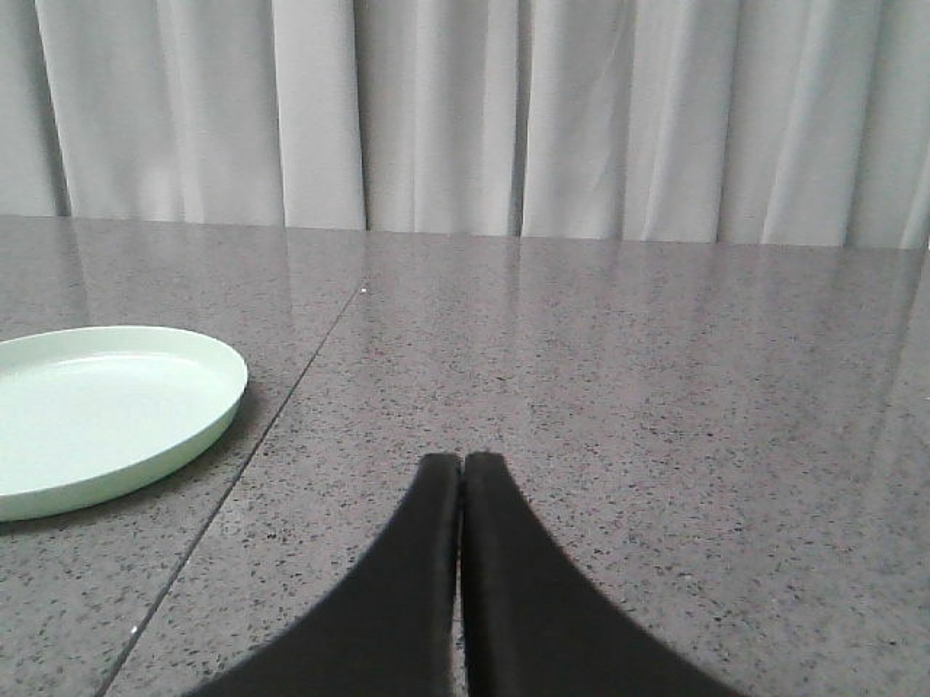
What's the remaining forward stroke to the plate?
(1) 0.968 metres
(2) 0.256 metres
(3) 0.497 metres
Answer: 2
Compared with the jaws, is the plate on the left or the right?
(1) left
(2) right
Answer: 1
